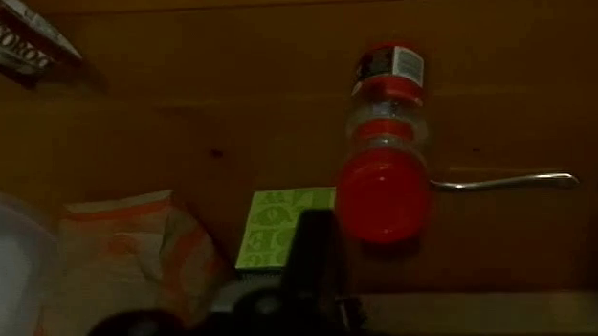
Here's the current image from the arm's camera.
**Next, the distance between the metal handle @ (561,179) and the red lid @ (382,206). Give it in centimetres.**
22.0 centimetres

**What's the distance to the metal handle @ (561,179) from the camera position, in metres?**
0.547 metres

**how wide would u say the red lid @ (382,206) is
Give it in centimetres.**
5.1 centimetres

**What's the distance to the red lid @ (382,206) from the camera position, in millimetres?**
376 millimetres

